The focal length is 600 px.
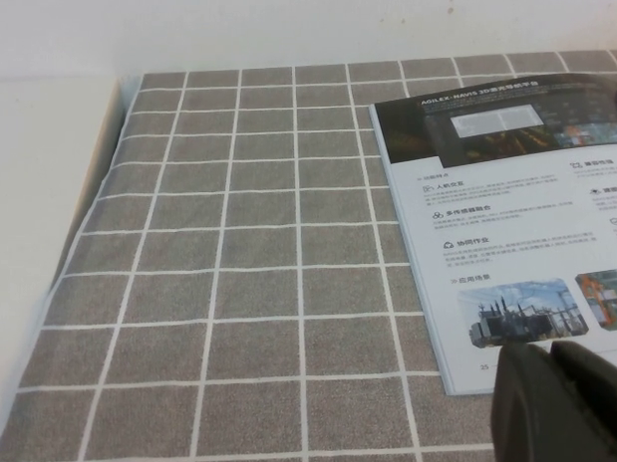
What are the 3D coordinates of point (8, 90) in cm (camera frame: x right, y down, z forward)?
(-26.6, -12.5, 53.8)

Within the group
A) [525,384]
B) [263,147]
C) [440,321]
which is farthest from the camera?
[263,147]

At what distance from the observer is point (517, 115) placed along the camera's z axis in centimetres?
45.6

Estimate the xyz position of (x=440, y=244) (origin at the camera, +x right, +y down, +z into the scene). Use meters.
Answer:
(0.079, 0.008, 0.362)

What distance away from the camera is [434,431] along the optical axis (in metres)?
0.268

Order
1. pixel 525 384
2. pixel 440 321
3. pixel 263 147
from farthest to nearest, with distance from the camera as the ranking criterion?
pixel 263 147
pixel 440 321
pixel 525 384

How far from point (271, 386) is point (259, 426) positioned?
0.071 ft

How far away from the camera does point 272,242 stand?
1.211ft

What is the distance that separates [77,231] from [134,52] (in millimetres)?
219

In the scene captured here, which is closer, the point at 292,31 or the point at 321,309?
the point at 321,309

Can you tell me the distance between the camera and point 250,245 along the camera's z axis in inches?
14.49

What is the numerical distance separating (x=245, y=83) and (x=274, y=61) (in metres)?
0.040

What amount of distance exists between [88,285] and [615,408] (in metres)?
0.309

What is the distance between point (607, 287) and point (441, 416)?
124 millimetres

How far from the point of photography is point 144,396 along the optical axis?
28.6 centimetres

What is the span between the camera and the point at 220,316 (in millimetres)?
324

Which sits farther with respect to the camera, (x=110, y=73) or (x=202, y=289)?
(x=110, y=73)

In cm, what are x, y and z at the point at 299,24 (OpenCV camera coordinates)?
(-0.8, -18.2, 53.3)

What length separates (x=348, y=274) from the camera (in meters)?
0.346

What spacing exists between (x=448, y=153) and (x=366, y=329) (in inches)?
6.83

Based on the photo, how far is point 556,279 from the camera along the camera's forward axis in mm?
332

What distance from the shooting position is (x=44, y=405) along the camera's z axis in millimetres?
284
